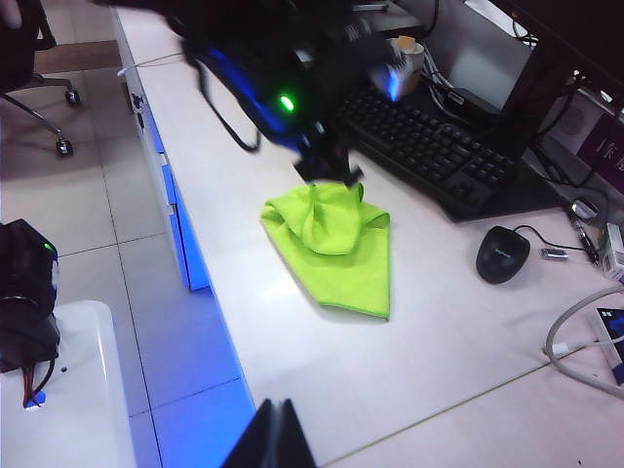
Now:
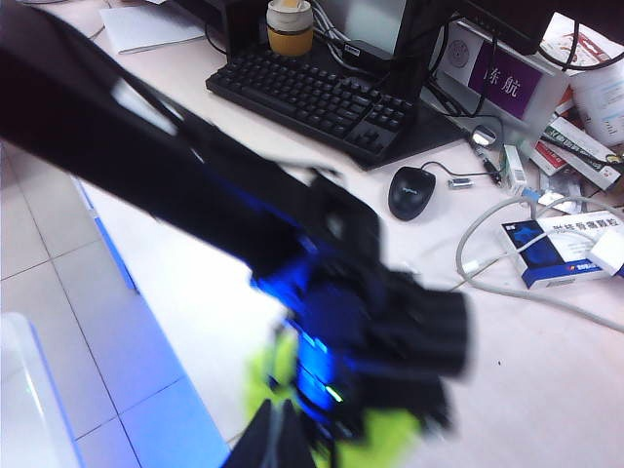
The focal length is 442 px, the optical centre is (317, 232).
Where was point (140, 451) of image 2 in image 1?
[165, 451]
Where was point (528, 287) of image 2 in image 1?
[619, 383]
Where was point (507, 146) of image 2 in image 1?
[609, 225]
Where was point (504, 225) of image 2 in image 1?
[600, 310]
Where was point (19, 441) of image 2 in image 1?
[83, 433]
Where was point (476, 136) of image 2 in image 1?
[576, 208]
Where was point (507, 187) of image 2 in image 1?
[605, 268]
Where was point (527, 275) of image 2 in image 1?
[620, 370]
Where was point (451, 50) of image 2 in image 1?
[565, 116]
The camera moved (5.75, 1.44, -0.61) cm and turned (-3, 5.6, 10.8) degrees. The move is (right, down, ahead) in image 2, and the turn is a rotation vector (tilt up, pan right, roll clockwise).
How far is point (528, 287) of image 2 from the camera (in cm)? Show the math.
In image 1: (619, 383)
Lens distortion: small
Corrected for the turn = (619, 383) rotated by (3, -5.6, -10.8) degrees = (575, 299)
Shift in x = 575 − 528 = 47 px
Pixels from centre = 575 − 317 = 258 px
Depth = (focal length × move right − pixels from centre × move ahead) / shift = (442 × 5.75 − 258 × (-0.61)) / 47 = (2541.5 − (-157.38)) / 47 = 2698.88 / 47 = 57.4 cm
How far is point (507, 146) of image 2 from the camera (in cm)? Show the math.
In image 1: (609, 225)
Lens distortion: small
Corrected for the turn = (609, 225) rotated by (3, -5.6, -10.8) degrees = (544, 155)
Shift in x = 544 − 507 = 37 px
Pixels from centre = 544 − 317 = 227 px
Depth = (focal length × move right − pixels from centre × move ahead) / shift = (442 × 5.75 − 227 × (-0.61)) / 37 = (2541.5 − (-138.47)) / 37 = 2679.97 / 37 = 72.4 cm
